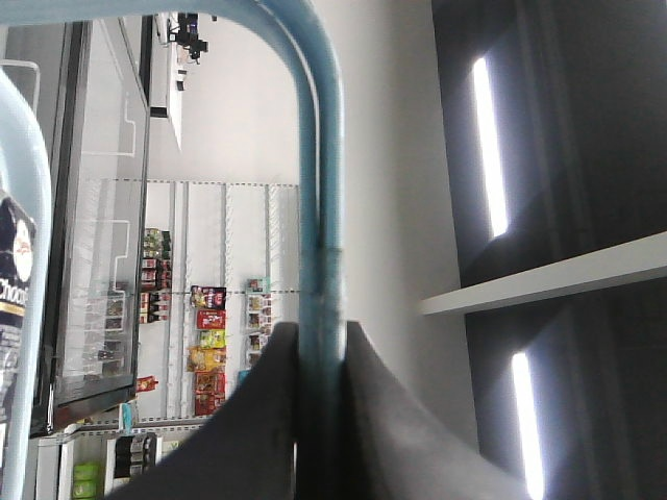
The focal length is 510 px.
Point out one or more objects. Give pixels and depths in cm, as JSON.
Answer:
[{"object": "light blue basket", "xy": [318, 188], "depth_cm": 10.4}]

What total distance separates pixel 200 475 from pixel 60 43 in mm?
948

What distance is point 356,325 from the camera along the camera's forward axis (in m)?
0.117

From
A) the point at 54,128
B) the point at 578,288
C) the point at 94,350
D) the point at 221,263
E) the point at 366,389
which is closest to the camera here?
the point at 366,389

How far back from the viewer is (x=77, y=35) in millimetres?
900

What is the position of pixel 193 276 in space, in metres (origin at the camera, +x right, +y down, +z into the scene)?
(-1.015, 0.390, 4.098)

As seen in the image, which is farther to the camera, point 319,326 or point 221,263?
point 221,263

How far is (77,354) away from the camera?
928mm

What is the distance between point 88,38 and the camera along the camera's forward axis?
3.156 ft

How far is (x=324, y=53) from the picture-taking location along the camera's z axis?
9.9 cm

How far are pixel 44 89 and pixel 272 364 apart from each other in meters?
0.862

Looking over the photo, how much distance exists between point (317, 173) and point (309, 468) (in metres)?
0.055

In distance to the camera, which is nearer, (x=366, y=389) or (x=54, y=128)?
(x=366, y=389)

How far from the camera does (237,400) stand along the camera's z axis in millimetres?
84

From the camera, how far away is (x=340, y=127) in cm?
10.5

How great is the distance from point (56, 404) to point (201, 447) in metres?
0.857

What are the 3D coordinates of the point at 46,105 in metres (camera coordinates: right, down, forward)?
(-0.428, -0.190, 0.809)

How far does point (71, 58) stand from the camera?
2.875ft
